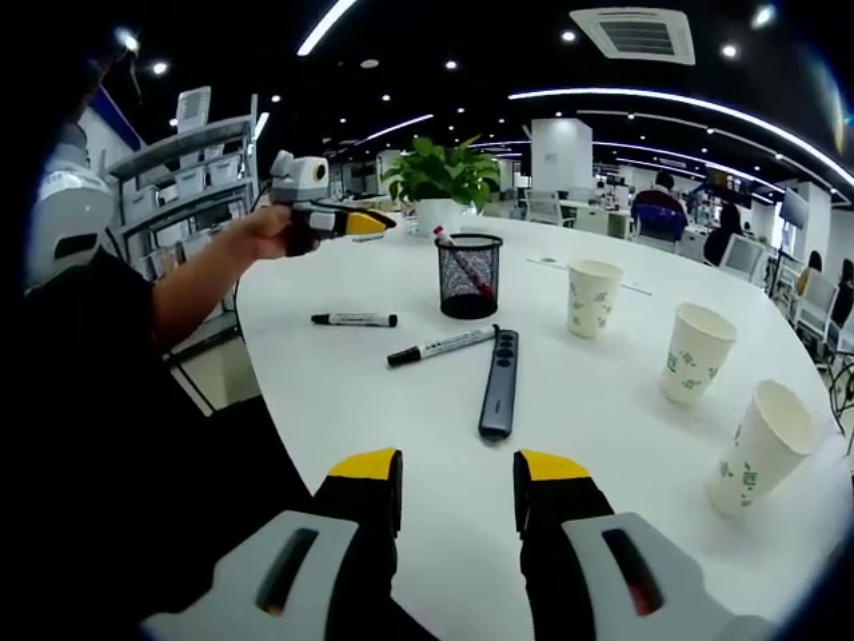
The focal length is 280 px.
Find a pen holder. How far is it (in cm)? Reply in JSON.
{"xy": [467, 261], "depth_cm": 33.6}
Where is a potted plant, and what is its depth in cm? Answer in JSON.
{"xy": [443, 180], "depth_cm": 73.9}
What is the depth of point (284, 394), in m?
0.243
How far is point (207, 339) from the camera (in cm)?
180.9
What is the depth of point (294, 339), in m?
0.339
